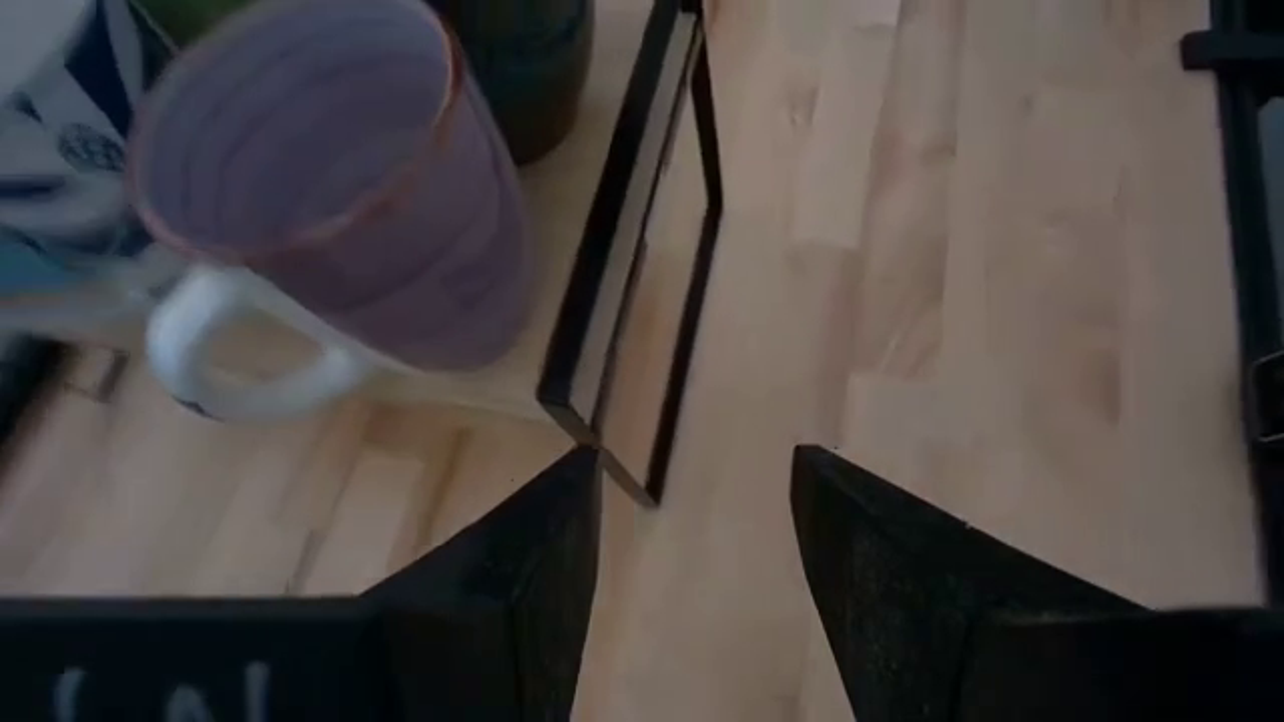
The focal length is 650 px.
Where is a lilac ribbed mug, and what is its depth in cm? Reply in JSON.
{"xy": [324, 177], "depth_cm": 18.5}
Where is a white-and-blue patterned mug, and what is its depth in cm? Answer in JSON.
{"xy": [87, 271], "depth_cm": 21.3}
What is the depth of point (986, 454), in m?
0.343
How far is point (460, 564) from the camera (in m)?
0.066
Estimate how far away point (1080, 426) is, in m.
0.342
